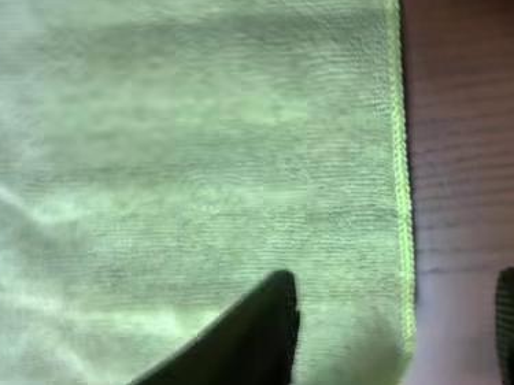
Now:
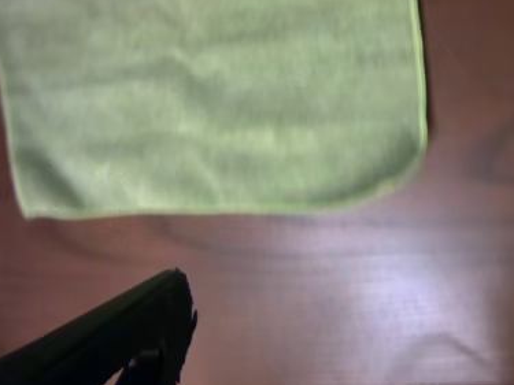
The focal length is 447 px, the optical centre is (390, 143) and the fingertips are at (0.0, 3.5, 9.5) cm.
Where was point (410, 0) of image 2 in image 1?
[394, 141]
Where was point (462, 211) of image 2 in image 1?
out of view
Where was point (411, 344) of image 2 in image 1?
out of view
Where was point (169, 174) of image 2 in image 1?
[8, 362]
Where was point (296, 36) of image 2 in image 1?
[205, 178]
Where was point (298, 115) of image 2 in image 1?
[213, 292]
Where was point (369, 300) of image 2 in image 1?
out of view
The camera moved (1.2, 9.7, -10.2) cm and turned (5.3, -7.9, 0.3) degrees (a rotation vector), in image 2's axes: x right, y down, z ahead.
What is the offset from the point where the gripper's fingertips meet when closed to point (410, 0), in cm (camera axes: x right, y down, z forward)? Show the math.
In image 1: (394, 141)
Lens distortion: small
With the camera's turn undone = (394, 141) rotated by (-5.3, 7.9, -0.3) degrees = (456, 183)
Parallax in y = 183 − 0 = 183 px
Pixels from centre = 183 − 143 = 40 px
Depth = (focal length × move down − pixels from centre × move ahead) ÷ parallax = (447 × 9.7 − 40 × (-10.2)) ÷ 183 = (4335.9 − (-408)) ÷ 183 = 4743.9 ÷ 183 = 25.9 cm
Right of the camera = (x − centre x) × depth ÷ focal length = (410 − 390) × 25.9 ÷ 447 = 1.2 cm
Down from the camera = (y − centre y) × depth ÷ focal length = (0 − 143) × 25.9 ÷ 447 = -8.3 cm
Offset = (right, down, depth) − fingertips = (1.2, -8.3, 25.9) − (0.0, 3.5, 9.5) = (1.2, -11.8, 16.4) cm
Is that point where the fingertips would close? no
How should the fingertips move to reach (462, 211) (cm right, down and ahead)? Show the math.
In image 1: out of view, so can't triangulate
Depth ≈ 28.0 cm
Right of the camera = (x − centre x) × depth ÷ focal length = (462 − 390) × 28.0 ÷ 447 = 4.5 cm
Down from the camera = (y − centre y) × depth ÷ focal length = (211 − 143) × 28.0 ÷ 447 = 4.3 cm
Offset = (right, down, depth) − fingertips = (4.5, 4.3, 28.0) − (0.0, 3.5, 9.5) = (4.5, 0.8, 18.5) cm
Is that point where the fingertips would close? no
